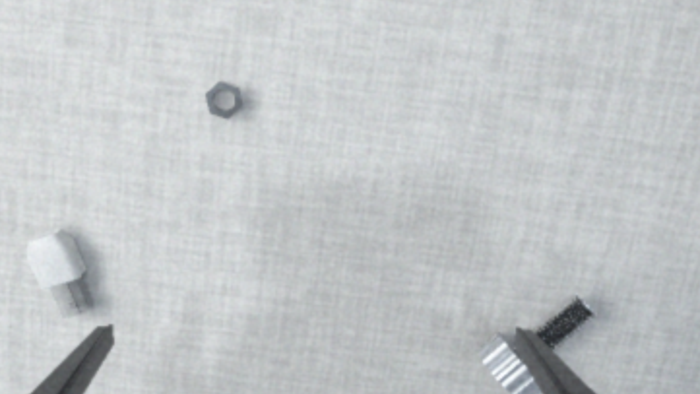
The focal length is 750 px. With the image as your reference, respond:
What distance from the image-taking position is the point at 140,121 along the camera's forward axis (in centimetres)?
29.3

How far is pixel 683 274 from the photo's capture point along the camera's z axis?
12.87 inches

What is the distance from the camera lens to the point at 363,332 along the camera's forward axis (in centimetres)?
32.2

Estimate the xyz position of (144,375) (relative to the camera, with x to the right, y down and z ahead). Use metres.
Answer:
(-0.090, 0.078, 0.320)

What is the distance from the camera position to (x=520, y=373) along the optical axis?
0.988ft

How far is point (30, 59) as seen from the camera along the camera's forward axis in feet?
0.929

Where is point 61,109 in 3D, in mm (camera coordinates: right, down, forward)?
(-114, -34, 289)

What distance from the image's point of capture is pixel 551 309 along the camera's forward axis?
1.070 feet

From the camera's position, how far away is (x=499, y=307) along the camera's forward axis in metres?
0.324

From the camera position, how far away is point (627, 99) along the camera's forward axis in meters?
0.306
